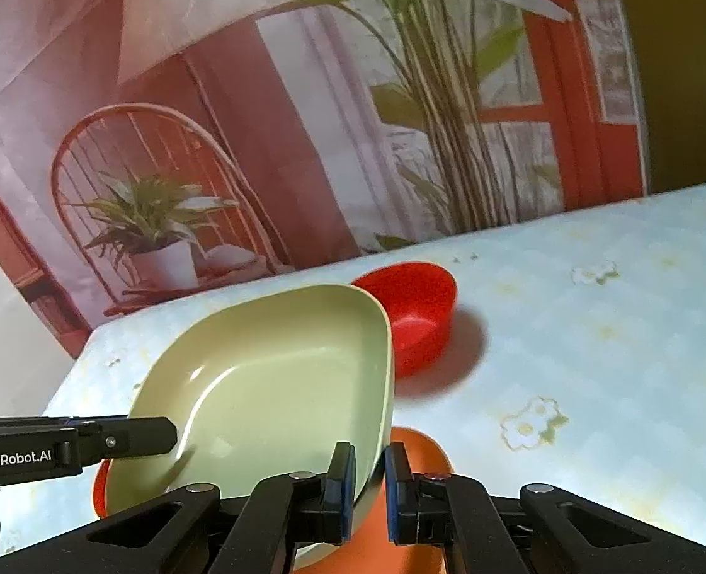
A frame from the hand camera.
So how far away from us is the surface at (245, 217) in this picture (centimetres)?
Around 67.1 cm.
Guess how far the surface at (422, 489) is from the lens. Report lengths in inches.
Around 3.7 in.
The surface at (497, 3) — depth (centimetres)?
Around 41.2 cm.
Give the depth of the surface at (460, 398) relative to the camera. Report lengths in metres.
Around 0.334 m.
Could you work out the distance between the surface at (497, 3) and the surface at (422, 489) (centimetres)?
Around 48.7 cm.
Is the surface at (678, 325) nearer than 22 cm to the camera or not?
No.
